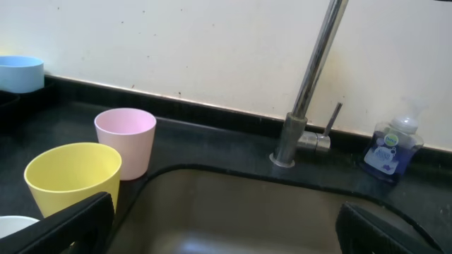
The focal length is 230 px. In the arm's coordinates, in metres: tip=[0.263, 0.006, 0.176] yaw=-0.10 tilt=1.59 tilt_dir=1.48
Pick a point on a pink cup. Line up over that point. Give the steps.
Pink cup: pixel (124, 124)
Where the gripper would land: below the picture
Error right in the picture ≈ -0.138 m
Error up in the picture ≈ 0.221 m
Picture right, in the arm's axes = (cos(yaw), sin(yaw)) = (cos(-0.10), sin(-0.10)) = (0.995, -0.100)
Picture up, in the arm's axes = (-sin(yaw), cos(yaw)) = (0.100, 0.995)
Move = error right * picture right + error up * picture up = -0.138 * (0.995, -0.100) + 0.221 * (0.100, 0.995) = (-0.115, 0.234) m
Goal = tip + move = (0.263, 0.006) + (-0.115, 0.234) = (0.148, 0.240) m
Distance to move = sqrt((-0.115)^2 + 0.234^2) = 0.261 m
Lined up before the move (within 0.02 m)? 0.261 >= 0.02, so no
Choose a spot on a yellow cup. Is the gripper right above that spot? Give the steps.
Yellow cup: pixel (73, 171)
Where the gripper would land: below the picture
Error right in the picture ≈ -0.157 m
Error up in the picture ≈ 0.126 m
Picture right, in the arm's axes = (cos(yaw), sin(yaw)) = (cos(-0.10), sin(-0.10)) = (0.995, -0.100)
Picture up, in the arm's axes = (-sin(yaw), cos(yaw)) = (0.100, 0.995)
Move = error right * picture right + error up * picture up = -0.157 * (0.995, -0.100) + 0.126 * (0.100, 0.995) = (-0.144, 0.141) m
Goal = tip + move = (0.263, 0.006) + (-0.144, 0.141) = (0.119, 0.147) m
Distance to move = sqrt((-0.144)^2 + 0.141^2) = 0.202 m
Lined up (within 0.02 m)? 0.202 >= 0.02, so no
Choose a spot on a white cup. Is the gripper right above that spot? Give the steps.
White cup: pixel (13, 223)
Where the gripper would land: below the picture
Error right in the picture ≈ -0.199 m
Error up in the picture ≈ 0.086 m
Picture right, in the arm's axes = (cos(yaw), sin(yaw)) = (cos(-0.10), sin(-0.10)) = (0.995, -0.100)
Picture up, in the arm's axes = (-sin(yaw), cos(yaw)) = (0.100, 0.995)
Move = error right * picture right + error up * picture up = -0.199 * (0.995, -0.100) + 0.086 * (0.100, 0.995) = (-0.189, 0.105) m
Goal = tip + move = (0.263, 0.006) + (-0.189, 0.105) = (0.074, 0.111) m
Distance to move = sqrt((-0.189)^2 + 0.105^2) = 0.216 m
Lined up (within 0.02 m)? 0.216 >= 0.02, so no
